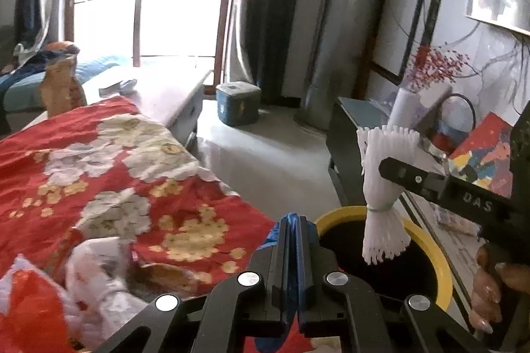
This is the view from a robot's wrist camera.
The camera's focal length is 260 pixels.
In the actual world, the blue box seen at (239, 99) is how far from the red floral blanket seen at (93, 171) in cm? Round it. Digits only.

143

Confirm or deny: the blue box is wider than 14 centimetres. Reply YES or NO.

YES

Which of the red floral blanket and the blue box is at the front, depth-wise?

red floral blanket

